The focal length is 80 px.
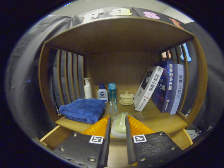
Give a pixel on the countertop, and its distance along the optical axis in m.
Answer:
[154, 116], 0.262 m

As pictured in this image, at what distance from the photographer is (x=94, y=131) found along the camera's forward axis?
82 millimetres

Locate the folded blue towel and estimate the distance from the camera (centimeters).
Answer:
(83, 109), 25.8 centimeters

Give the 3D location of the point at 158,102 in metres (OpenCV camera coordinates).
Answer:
(0.238, 0.106, 0.332)

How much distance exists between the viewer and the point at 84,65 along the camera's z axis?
0.50 metres

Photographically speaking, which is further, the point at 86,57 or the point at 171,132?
the point at 86,57

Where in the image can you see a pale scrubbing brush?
(120, 123)

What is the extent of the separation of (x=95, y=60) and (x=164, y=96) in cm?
47.9

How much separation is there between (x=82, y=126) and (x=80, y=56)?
46.2 cm

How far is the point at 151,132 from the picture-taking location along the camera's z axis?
69 mm

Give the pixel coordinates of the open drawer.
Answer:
[54,137]

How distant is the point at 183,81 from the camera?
204 mm

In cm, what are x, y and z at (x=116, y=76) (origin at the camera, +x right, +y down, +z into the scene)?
(3.1, -5.9, 49.5)

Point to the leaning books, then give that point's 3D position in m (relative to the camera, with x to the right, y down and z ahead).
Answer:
[161, 90], at (0.231, 0.030, 0.305)

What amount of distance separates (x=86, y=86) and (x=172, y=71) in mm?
454

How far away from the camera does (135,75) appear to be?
1.549ft

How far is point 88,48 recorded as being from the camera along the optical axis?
36.7 centimetres

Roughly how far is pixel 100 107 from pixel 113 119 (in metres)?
0.08

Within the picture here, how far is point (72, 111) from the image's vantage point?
248mm

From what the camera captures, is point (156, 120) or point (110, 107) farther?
point (110, 107)

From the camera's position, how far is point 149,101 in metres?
0.43
